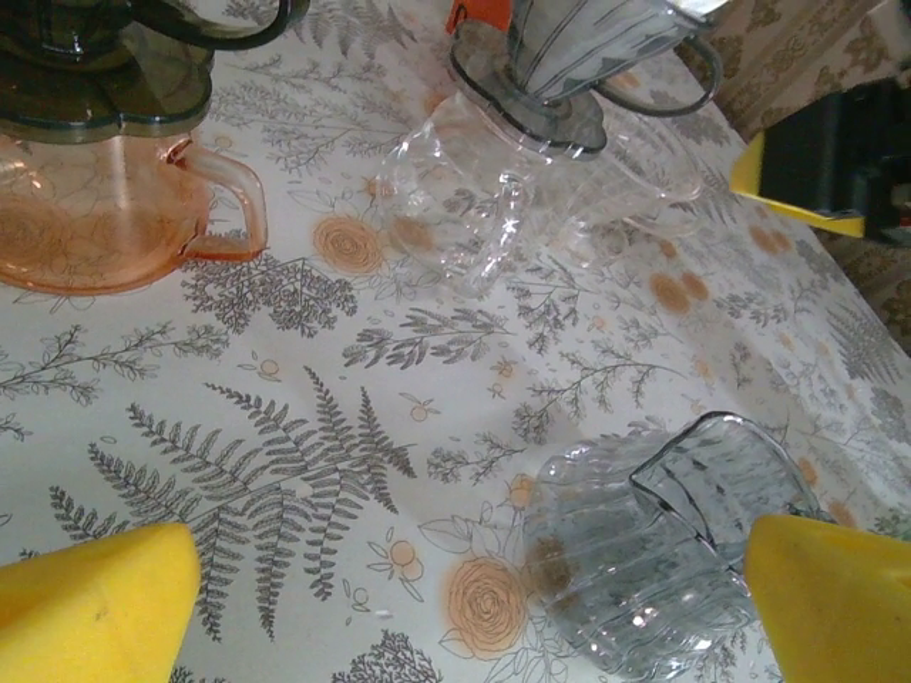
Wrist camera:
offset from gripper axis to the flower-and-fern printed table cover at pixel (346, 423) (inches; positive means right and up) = -2.1, -2.8
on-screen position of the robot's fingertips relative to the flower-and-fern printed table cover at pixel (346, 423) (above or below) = below
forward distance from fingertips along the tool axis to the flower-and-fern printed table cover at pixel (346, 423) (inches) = 5.6
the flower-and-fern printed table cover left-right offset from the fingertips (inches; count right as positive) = -2.1
